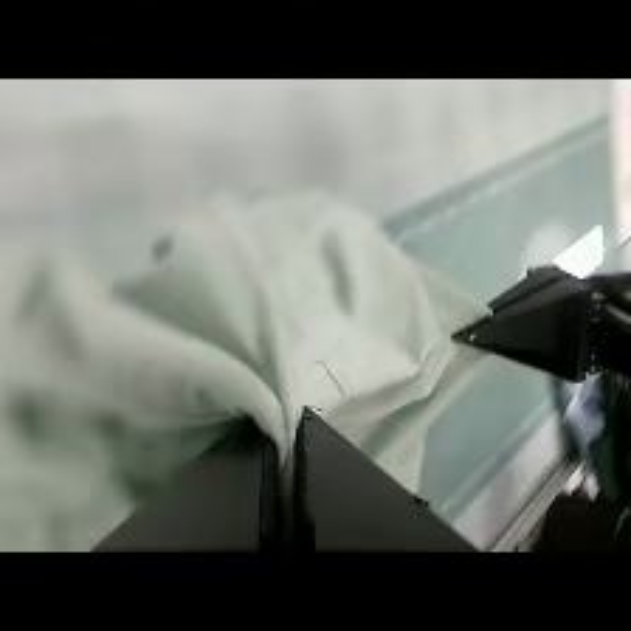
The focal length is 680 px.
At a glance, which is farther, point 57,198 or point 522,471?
point 522,471

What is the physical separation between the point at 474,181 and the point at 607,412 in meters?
0.314

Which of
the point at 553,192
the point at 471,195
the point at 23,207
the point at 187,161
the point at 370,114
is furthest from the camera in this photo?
the point at 553,192

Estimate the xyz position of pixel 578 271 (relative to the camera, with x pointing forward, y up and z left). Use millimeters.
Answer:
(749, 61, -316)

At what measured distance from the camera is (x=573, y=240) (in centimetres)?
73.6

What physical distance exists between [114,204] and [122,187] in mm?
10

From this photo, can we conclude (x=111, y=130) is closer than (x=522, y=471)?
Yes

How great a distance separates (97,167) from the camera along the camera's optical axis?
34.8 cm

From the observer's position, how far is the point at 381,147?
50.0 cm

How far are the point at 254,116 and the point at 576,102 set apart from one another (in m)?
0.452

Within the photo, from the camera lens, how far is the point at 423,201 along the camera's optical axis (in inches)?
21.41

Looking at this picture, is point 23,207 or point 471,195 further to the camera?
point 471,195

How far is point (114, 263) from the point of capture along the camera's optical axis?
0.360 meters

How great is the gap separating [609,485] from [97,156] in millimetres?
649

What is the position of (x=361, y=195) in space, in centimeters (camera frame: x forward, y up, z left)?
(49.2, 9.5, -5.0)

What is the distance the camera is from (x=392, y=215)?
518 mm

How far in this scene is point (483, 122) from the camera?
0.592m

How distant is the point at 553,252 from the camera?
0.707m

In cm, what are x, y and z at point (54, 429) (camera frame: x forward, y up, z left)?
(33.4, -5.1, 11.8)

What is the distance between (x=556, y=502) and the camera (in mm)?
689

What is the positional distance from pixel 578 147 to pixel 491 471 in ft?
1.190

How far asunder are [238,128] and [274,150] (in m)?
0.032

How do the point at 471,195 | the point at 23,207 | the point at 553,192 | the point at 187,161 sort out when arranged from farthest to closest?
1. the point at 553,192
2. the point at 471,195
3. the point at 187,161
4. the point at 23,207
